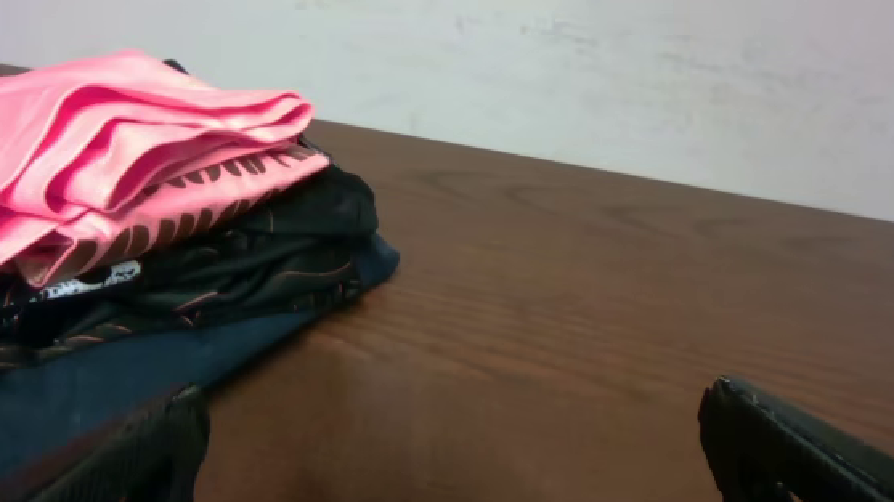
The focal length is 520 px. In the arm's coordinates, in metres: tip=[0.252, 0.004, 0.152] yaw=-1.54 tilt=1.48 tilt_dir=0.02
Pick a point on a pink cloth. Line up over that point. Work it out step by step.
Pink cloth: at (69, 133)
Where the gripper would land: below the picture
Offset right in the picture: about -0.148 m
Offset up in the picture: about 0.125 m
Picture right, in the arm's axes = (cos(yaw), sin(yaw)) = (cos(-1.54), sin(-1.54)) = (0.031, -1.000)
Picture up, in the arm's axes = (-sin(yaw), cos(yaw)) = (1.000, 0.031)
Move = offset right * picture right + offset up * picture up = -0.148 * (0.031, -1.000) + 0.125 * (1.000, 0.031) = (0.120, 0.152) m
Goal = tip + move = (0.252, 0.004) + (0.120, 0.152) = (0.372, 0.156) m
Distance to move = sqrt(0.120^2 + 0.152^2) = 0.194 m
Lined up before the move (within 0.02 m)? 0.194 >= 0.02, so no
